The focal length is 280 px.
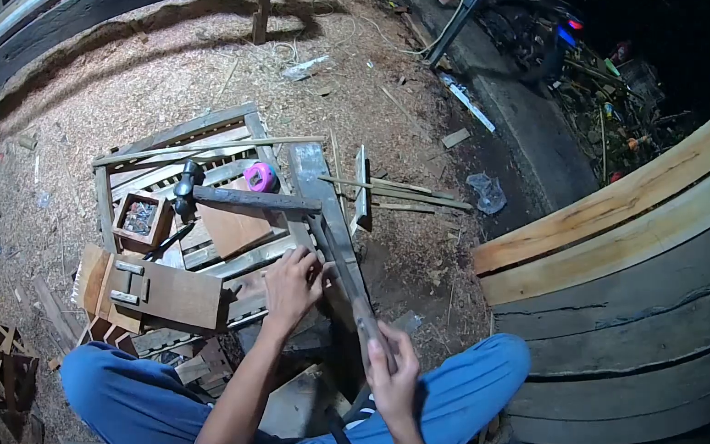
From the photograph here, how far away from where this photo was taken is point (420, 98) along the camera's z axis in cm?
130.5

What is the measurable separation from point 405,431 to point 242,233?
419 millimetres

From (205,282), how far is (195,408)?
8.15 inches

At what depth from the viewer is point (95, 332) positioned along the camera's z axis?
48.9 cm

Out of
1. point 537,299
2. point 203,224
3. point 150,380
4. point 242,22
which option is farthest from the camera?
point 242,22

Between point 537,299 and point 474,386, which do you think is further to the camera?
point 537,299

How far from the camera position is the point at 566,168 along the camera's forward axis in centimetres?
151.4

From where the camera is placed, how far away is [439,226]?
3.520 ft

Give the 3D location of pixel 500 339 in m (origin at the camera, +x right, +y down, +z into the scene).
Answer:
(0.266, 0.212, 0.432)

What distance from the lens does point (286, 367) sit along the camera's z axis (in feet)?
2.351

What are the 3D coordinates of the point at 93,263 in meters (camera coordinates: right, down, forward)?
(-0.483, 0.080, 0.351)

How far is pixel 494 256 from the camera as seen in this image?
0.964 m

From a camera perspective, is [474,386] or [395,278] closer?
[474,386]

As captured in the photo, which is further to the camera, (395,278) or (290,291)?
(395,278)

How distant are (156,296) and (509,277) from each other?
105.6cm

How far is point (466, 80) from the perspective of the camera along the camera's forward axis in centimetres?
162.6

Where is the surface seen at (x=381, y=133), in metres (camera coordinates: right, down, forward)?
(0.112, -0.370, 1.140)

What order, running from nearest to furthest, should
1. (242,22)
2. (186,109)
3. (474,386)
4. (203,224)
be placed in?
(474,386) → (203,224) → (186,109) → (242,22)

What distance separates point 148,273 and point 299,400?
1.498 ft

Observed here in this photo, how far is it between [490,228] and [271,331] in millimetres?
1107

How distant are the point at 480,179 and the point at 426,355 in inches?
33.70

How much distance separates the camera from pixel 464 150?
1.317m

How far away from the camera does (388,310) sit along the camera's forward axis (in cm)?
94.6
